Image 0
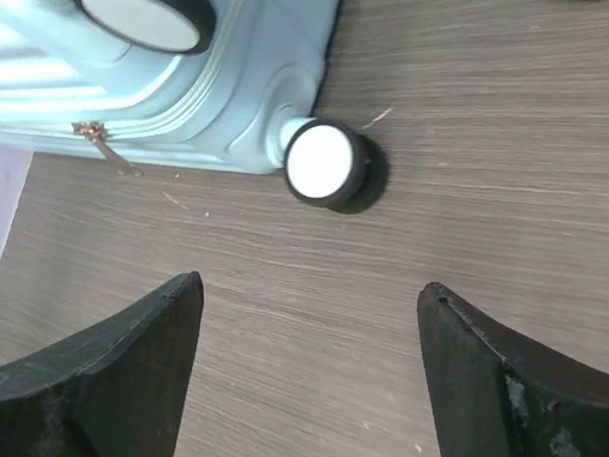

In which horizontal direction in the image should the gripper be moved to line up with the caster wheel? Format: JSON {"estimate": "left"}
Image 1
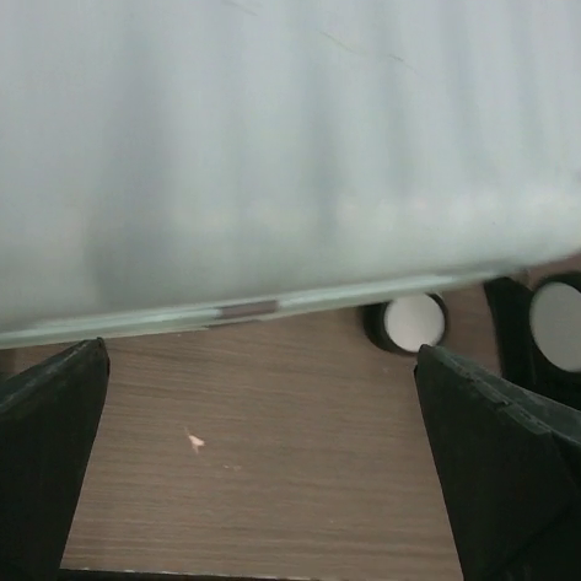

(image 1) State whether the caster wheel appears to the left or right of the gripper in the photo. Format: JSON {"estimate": "right"}
